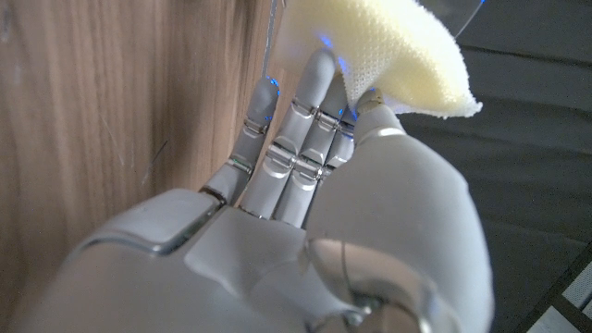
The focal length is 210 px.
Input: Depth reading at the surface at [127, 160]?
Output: The surface at [127, 160] sits about 0.147 m away.
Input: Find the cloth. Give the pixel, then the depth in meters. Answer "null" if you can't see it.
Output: [400, 48], 0.086 m
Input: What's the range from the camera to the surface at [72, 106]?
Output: That's 0.110 m.
